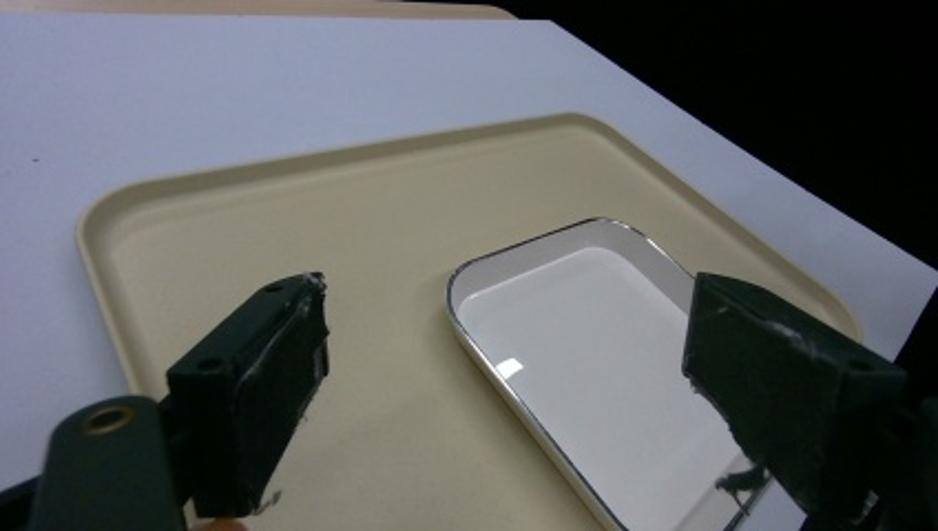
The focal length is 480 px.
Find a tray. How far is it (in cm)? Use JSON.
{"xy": [366, 209], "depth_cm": 26.9}
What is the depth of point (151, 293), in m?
0.196
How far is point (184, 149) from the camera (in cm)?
26.1
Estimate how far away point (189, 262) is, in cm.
21.2
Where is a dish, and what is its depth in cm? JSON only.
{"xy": [598, 332], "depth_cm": 25.7}
